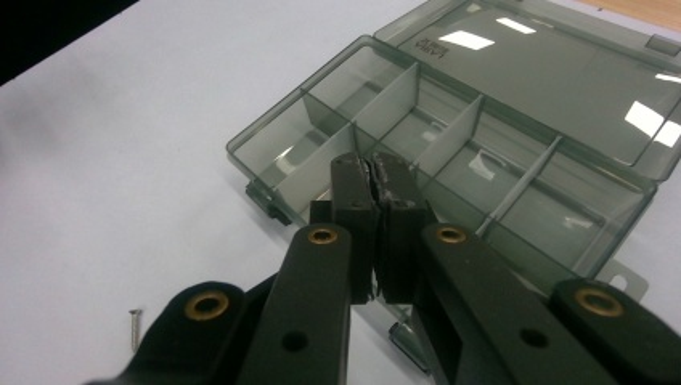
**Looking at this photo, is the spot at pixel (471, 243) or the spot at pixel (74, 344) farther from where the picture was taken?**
spot at pixel (74, 344)

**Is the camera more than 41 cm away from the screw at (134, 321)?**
No

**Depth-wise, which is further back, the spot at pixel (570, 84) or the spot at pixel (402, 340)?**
spot at pixel (570, 84)

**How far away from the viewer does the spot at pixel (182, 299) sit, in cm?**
6

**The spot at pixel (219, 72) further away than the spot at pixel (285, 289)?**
Yes

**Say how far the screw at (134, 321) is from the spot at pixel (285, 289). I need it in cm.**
20

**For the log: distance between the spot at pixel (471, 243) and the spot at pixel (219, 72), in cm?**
30

